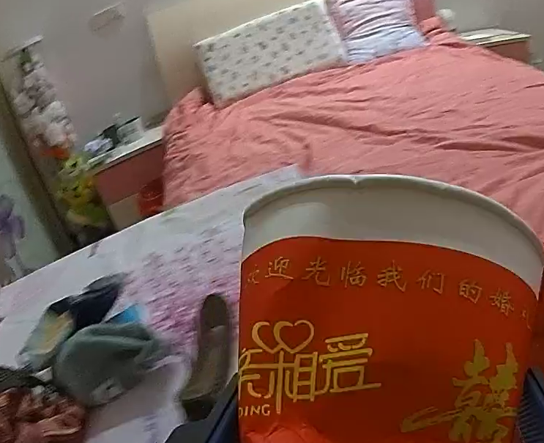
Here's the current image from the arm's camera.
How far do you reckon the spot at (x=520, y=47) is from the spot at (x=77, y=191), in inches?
Looks like 98in.
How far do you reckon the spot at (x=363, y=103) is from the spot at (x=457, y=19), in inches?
Looks like 52in.
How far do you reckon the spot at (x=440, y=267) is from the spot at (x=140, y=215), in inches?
Looks like 85in.
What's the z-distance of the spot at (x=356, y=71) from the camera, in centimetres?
192cm.
